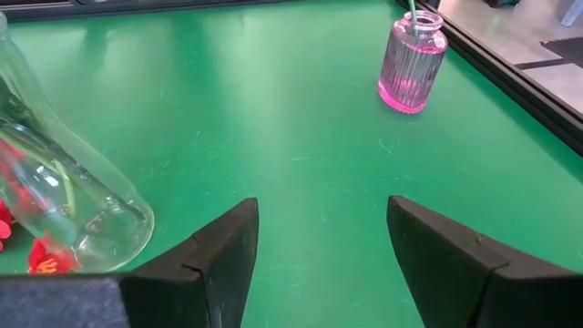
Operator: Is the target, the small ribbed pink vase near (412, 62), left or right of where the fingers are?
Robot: right
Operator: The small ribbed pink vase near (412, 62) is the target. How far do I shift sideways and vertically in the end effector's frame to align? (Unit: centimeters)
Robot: right by 10.7, up by 4.9
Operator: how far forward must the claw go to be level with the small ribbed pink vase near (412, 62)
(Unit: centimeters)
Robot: 20.7
